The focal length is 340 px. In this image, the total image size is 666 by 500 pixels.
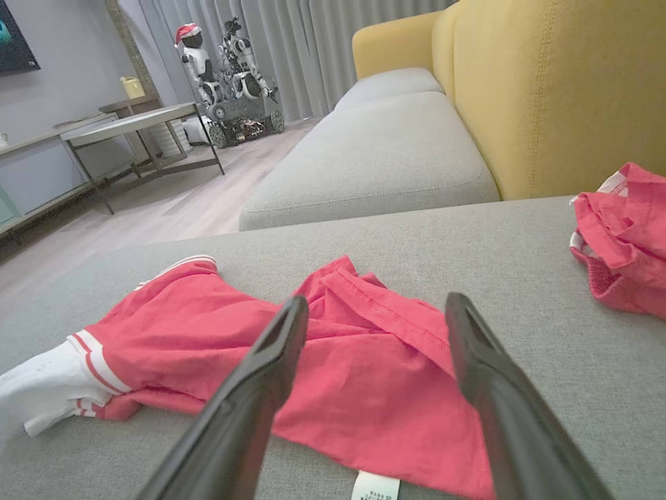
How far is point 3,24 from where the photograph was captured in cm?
233.5

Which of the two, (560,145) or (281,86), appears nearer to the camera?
(560,145)

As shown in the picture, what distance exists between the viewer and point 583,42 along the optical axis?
448mm

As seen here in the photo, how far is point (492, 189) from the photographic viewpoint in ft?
2.178

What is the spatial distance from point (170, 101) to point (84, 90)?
98.4 cm

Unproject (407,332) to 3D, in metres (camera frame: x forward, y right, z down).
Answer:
(0.230, 0.052, 0.057)

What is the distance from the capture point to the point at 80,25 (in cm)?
295.8

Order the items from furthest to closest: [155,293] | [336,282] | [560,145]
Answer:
1. [560,145]
2. [155,293]
3. [336,282]

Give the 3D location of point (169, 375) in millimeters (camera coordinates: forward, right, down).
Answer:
(266, -124, 96)

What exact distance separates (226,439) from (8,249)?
283.2 centimetres

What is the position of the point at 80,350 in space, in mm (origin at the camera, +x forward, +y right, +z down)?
(338, -238, 96)

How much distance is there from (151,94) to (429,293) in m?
3.529

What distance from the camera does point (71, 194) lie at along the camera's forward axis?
94.28 inches

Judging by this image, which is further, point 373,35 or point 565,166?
point 373,35

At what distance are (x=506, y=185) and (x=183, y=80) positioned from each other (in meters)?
4.143

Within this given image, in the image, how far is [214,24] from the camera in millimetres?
3619

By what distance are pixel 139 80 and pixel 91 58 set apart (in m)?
0.404

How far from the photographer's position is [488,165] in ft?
2.520

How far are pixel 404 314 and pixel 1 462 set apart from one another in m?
0.357

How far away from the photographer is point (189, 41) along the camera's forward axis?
3.484m

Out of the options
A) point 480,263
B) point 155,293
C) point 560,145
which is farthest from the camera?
point 560,145

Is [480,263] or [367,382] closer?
[367,382]

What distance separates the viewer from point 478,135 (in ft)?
2.892
